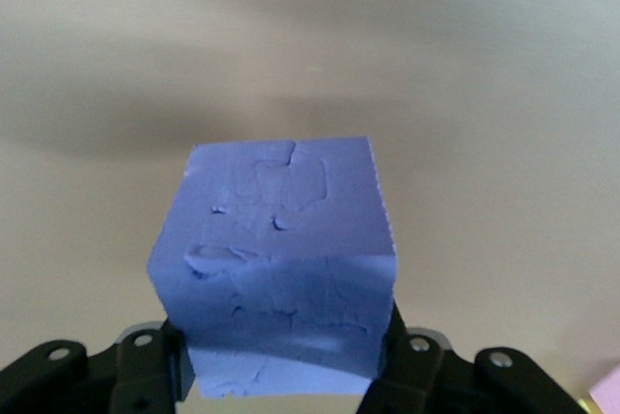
Operator: How much jaw opening does the purple block @ (273,260) require? Give it in centimeters. Leave out the unit.
Robot: 6
